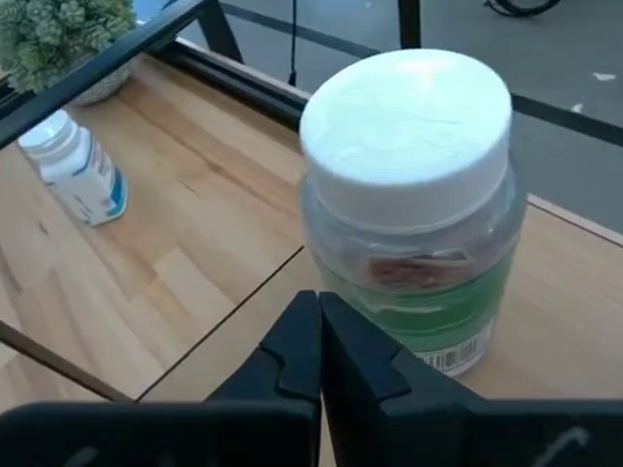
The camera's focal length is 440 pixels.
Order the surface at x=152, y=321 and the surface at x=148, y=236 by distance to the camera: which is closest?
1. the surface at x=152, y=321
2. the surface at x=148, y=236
1. the surface at x=152, y=321
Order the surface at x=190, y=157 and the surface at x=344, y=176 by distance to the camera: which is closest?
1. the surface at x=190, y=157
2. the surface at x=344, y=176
2. the surface at x=344, y=176
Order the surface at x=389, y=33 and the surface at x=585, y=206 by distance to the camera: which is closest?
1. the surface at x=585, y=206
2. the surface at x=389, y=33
1. the surface at x=585, y=206
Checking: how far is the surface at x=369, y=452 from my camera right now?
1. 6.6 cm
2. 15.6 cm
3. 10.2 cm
1. 6.6 cm
